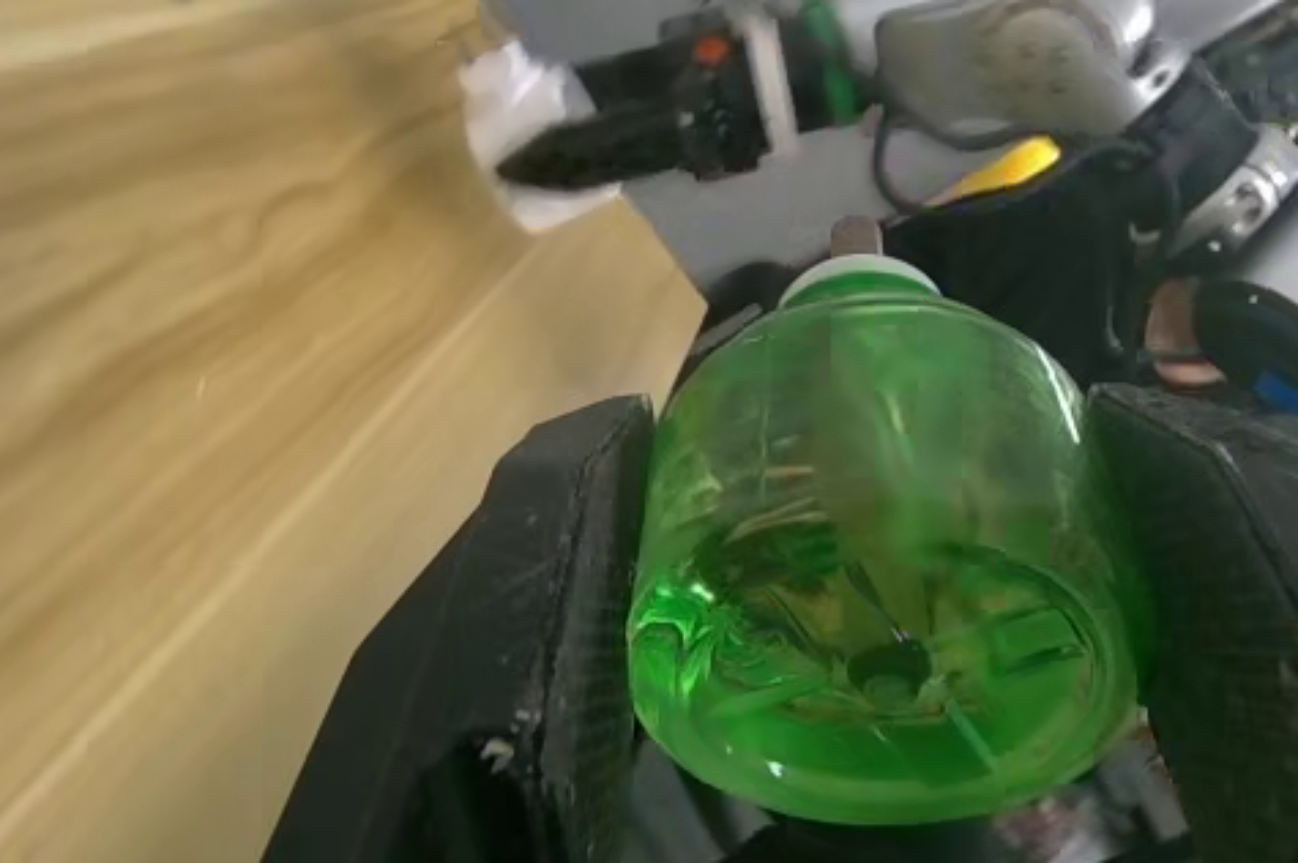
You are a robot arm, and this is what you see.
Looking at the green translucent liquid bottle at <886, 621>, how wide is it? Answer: 0.039 m
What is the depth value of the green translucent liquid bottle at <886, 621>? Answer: 0.085 m
